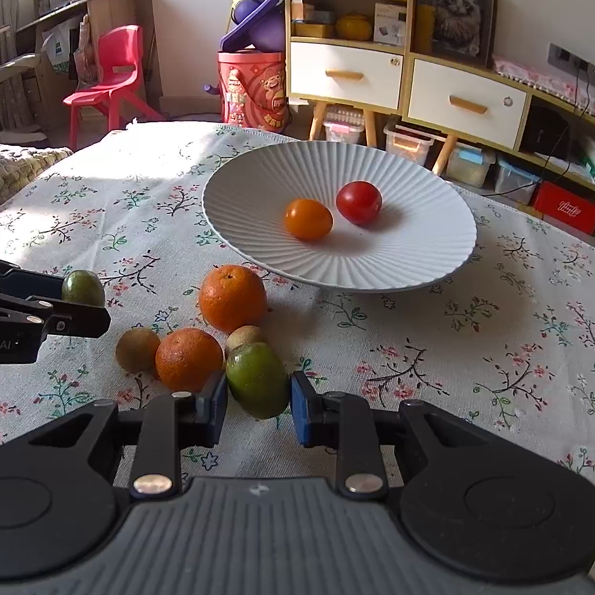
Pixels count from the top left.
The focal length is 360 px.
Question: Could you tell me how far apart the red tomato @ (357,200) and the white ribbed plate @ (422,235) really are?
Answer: 59 mm

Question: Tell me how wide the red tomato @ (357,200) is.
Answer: 36 mm

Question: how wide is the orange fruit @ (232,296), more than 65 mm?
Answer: No

